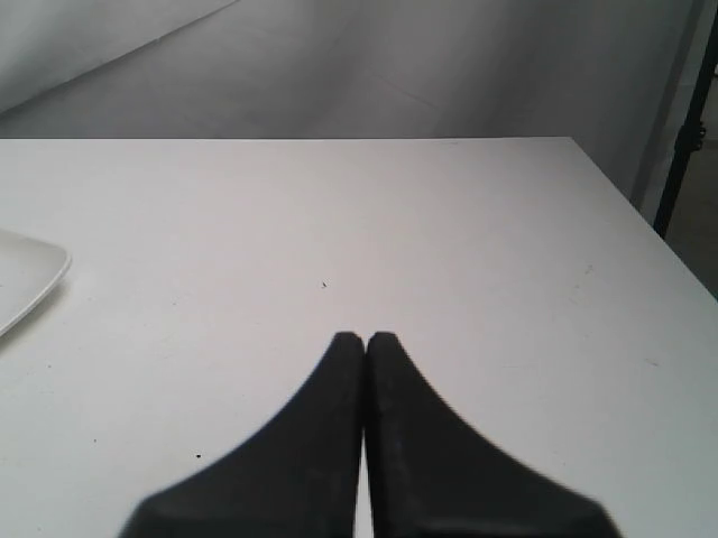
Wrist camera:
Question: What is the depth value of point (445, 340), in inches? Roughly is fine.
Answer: Maybe 15 in.

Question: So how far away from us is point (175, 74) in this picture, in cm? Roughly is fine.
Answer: It's 86 cm away.

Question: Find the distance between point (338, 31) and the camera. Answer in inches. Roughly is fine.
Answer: Roughly 33 in from the viewpoint.

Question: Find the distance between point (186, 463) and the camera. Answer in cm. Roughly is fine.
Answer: Looks like 30 cm.

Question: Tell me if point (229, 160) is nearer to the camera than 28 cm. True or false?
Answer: false

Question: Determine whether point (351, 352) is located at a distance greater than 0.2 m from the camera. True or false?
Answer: false

